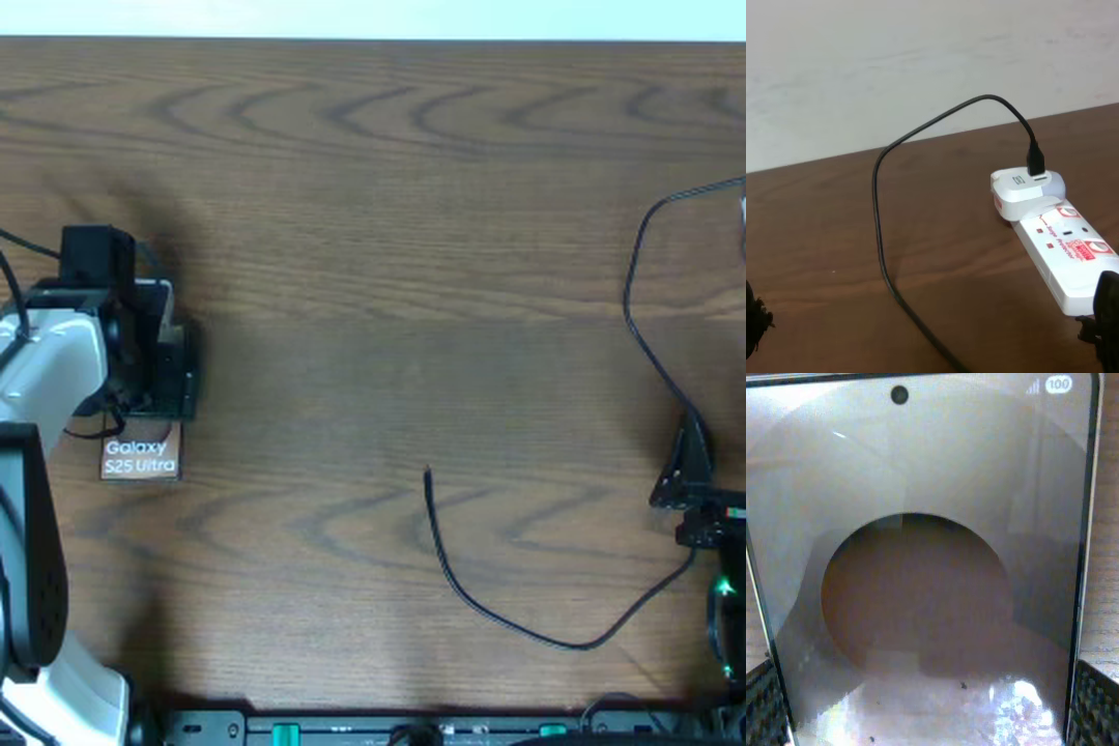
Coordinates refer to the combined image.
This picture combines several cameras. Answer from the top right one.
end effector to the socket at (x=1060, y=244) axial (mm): 187
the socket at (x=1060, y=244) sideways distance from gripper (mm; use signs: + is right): +131
